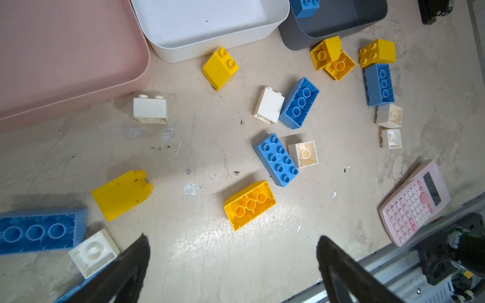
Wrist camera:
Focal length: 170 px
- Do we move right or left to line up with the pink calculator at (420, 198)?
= right
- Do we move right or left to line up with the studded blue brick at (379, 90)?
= right
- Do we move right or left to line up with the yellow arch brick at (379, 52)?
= right
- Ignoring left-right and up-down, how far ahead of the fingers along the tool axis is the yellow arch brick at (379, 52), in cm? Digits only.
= 24.7
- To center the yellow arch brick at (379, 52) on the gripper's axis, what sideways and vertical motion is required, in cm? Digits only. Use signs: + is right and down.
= 24.5, -9.2
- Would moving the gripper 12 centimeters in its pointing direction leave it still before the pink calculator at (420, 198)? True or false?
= true
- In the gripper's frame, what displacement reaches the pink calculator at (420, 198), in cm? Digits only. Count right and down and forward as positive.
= 33.9, 12.6, 16.6
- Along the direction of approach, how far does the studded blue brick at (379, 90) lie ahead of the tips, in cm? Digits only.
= 22.7
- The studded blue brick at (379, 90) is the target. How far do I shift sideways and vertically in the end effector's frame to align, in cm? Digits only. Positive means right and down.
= 25.0, -4.0
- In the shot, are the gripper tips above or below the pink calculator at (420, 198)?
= below
